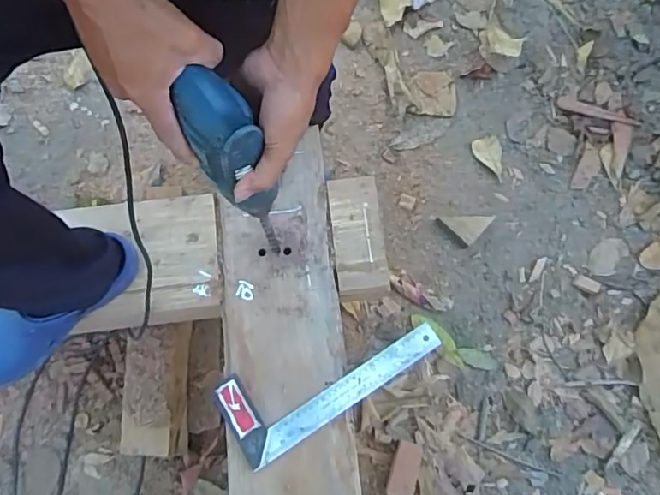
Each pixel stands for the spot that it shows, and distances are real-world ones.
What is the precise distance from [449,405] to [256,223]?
56.3cm

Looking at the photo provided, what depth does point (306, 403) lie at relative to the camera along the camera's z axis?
760 mm

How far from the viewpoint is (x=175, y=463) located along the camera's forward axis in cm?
107.6

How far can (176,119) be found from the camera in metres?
0.439

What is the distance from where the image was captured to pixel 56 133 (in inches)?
49.32

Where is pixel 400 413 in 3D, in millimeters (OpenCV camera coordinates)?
(134, 315, 1097)

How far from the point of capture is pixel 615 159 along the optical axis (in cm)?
123.3

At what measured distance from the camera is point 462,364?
3.697ft

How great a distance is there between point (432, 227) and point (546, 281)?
0.850 feet

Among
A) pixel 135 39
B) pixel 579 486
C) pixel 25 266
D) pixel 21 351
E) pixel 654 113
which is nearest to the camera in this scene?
pixel 135 39

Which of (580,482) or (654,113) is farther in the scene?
(654,113)

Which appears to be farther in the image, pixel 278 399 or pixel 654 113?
pixel 654 113

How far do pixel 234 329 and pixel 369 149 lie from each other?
2.013 ft

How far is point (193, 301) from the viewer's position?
818 millimetres

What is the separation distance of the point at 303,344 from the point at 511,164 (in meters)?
0.712

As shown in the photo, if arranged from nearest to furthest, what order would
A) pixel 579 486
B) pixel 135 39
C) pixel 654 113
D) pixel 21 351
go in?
pixel 135 39
pixel 21 351
pixel 579 486
pixel 654 113

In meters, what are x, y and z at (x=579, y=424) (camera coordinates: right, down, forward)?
(0.475, 0.334, 1.096)

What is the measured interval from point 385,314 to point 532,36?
29.97 inches

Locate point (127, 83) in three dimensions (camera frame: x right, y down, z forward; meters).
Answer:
(-0.150, -0.122, 0.403)

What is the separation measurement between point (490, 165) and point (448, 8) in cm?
41.9

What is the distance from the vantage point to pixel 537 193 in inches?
48.20

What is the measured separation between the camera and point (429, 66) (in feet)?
4.282
